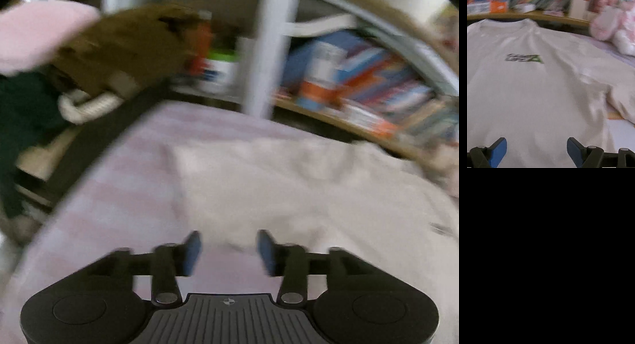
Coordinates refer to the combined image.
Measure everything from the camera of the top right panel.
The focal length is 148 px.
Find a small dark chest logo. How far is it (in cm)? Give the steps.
Pixel: (524, 58)
Edge pixels: (506, 56), (541, 59)
Apparent size = sqrt((541 - 506)^2 + (59 - 56)^2) = 35 px
Real size ≈ 7.2 cm
Distance = focal length * real size / apparent size = 148 * 7.2 / 35 = 30.4 cm
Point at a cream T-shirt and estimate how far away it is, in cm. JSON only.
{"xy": [505, 96], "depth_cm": 22.2}
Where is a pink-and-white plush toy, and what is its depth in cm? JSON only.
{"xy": [627, 33], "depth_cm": 32.4}
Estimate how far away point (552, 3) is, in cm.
41.6
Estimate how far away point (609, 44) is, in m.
0.40
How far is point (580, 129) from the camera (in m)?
0.19
